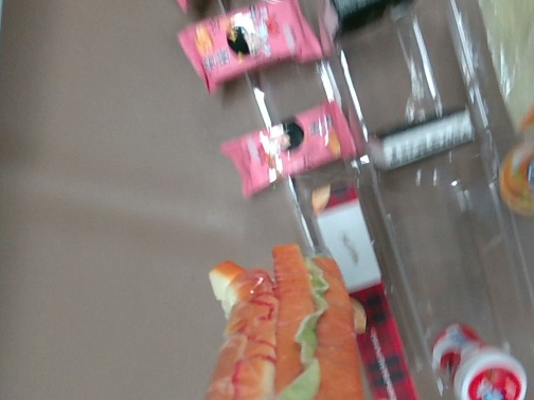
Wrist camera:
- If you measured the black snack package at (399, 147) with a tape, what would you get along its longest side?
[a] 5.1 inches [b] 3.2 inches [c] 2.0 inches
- [b] 3.2 inches
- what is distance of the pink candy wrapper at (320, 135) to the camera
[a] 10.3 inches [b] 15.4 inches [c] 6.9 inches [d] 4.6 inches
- [b] 15.4 inches
